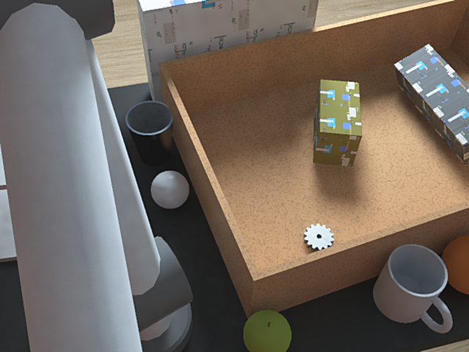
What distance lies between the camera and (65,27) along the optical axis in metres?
0.342

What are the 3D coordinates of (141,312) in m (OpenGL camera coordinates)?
(-0.099, -0.145, -0.546)

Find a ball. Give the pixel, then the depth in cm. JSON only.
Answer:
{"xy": [170, 189], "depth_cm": 74.4}

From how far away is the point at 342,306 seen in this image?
694mm

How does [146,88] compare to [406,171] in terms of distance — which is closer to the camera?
[406,171]

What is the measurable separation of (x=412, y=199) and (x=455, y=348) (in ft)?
2.467

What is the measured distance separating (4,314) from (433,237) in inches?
22.73

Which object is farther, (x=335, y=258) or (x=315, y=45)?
(x=315, y=45)

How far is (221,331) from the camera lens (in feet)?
2.195

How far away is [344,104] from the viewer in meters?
0.823

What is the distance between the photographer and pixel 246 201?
79.3cm

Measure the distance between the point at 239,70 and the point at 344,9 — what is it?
1579 mm

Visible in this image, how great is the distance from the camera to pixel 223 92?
0.899 m

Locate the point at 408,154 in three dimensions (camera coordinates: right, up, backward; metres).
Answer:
(0.291, 0.036, -0.859)

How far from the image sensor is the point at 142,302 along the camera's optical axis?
0.545 meters

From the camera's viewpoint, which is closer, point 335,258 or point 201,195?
point 335,258

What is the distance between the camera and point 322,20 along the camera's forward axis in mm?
2220

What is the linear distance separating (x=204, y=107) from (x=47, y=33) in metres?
0.583
